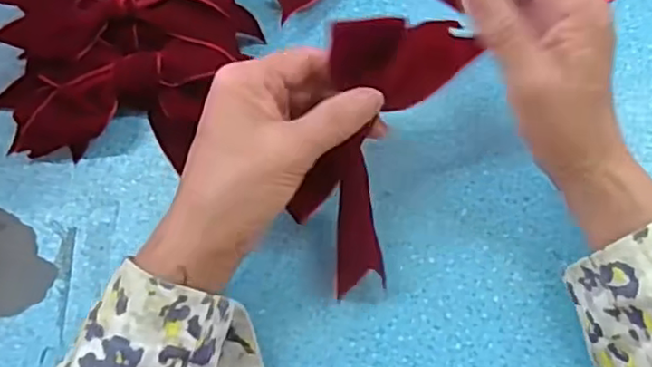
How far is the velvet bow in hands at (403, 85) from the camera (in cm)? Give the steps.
Edges: (454, 21), (338, 297)
True span ~ 15.1 cm
Span in the image = sqrt((454 - 338)**2 + (297 - 21)**2) = 299 px
Focal length ~ 620 px
Depth = focal length * true span / span in the image = 620 * 15.1 / 299 = 31.3 cm
